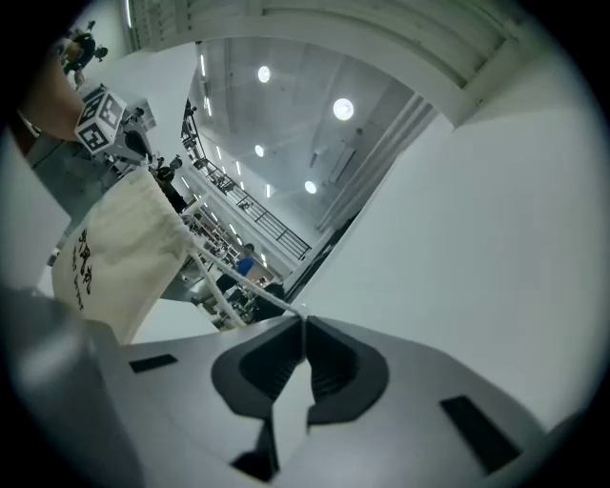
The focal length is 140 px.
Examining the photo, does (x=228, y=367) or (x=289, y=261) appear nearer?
(x=228, y=367)

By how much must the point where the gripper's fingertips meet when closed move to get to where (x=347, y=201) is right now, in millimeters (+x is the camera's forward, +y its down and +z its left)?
(4877, -1543, -1484)

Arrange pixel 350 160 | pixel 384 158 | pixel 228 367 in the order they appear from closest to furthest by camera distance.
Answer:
pixel 228 367
pixel 384 158
pixel 350 160

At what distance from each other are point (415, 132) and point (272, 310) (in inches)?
207.31

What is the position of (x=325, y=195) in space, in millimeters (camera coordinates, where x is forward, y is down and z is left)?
(6663, -2249, -905)

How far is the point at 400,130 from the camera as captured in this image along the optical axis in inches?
91.77

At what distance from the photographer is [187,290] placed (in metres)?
2.65

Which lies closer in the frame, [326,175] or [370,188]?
[370,188]

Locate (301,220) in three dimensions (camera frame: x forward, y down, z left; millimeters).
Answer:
(7856, -1220, 275)

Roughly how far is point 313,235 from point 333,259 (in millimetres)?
6396

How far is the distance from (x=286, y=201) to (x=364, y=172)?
534.9 centimetres

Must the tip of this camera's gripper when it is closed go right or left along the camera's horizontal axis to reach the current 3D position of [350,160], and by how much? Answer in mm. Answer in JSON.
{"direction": "right", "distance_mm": 1595}

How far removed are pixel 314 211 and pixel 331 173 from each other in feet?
9.24

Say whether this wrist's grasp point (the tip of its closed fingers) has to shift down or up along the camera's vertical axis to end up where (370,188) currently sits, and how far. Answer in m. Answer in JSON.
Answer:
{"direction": "up", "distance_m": 1.613}

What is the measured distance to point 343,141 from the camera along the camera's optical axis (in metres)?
3.96

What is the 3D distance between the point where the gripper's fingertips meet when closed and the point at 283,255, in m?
6.36

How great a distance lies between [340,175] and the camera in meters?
5.19

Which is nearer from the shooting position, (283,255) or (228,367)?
(228,367)

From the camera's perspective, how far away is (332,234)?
20.320 ft

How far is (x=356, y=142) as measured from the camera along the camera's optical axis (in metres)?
4.11

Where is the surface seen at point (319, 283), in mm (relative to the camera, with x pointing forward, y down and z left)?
(1059, 310, -99)

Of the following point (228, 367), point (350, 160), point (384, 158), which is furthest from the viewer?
point (350, 160)

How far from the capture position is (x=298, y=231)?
7581mm

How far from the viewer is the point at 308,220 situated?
7915mm

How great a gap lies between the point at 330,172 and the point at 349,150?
1362mm

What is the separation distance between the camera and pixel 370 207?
149.7 centimetres

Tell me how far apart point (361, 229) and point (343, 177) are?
4.88 meters
